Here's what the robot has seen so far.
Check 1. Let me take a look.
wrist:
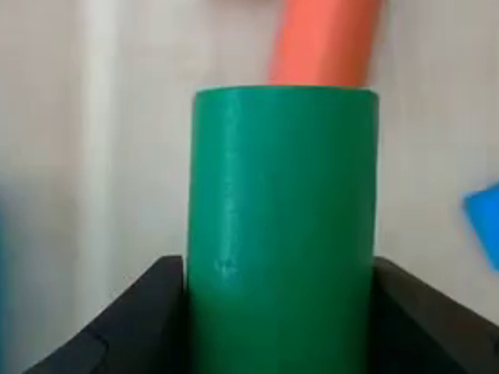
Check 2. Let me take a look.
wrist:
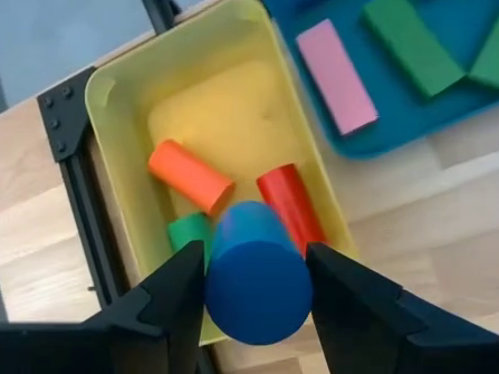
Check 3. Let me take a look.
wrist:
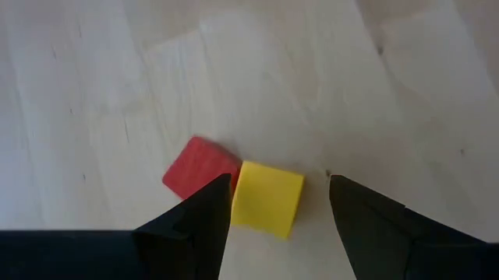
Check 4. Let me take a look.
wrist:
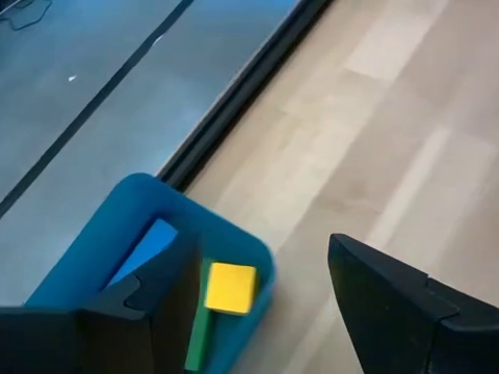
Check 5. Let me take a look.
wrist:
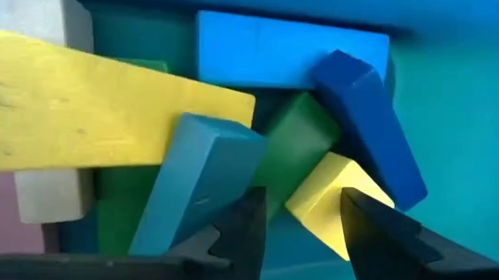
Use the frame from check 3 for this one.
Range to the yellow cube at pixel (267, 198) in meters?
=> 0.117 m
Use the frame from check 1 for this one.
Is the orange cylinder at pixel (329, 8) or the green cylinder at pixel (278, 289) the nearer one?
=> the green cylinder
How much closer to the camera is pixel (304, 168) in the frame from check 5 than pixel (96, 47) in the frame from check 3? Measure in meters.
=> 0.062 m
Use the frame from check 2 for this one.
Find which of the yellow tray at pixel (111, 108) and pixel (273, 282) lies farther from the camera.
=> the yellow tray at pixel (111, 108)
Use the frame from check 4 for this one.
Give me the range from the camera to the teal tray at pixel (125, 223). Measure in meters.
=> 0.247 m
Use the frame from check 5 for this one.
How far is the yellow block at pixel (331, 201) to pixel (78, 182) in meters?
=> 0.080 m
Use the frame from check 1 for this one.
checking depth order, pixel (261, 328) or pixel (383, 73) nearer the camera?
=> pixel (261, 328)
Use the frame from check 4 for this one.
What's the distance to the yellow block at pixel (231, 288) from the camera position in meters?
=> 0.219 m
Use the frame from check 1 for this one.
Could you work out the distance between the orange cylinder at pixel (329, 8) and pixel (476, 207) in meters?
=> 0.072 m
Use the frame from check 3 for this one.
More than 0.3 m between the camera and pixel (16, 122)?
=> nope
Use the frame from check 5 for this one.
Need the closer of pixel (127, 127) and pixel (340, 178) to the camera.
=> pixel (127, 127)
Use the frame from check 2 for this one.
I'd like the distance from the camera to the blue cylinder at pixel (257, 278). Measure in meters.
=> 0.086 m
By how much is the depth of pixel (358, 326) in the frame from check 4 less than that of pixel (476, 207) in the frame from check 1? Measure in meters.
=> 0.090 m
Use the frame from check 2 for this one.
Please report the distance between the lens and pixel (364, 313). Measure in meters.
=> 0.071 m
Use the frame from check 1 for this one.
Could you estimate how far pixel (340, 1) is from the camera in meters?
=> 0.168 m
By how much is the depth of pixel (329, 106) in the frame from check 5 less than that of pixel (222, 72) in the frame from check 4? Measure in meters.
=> 1.393 m
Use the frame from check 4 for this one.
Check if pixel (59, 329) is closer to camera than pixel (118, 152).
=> yep
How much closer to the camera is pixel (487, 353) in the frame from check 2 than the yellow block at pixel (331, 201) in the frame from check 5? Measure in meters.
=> 0.061 m
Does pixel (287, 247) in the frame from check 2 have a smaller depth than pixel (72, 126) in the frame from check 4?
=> yep
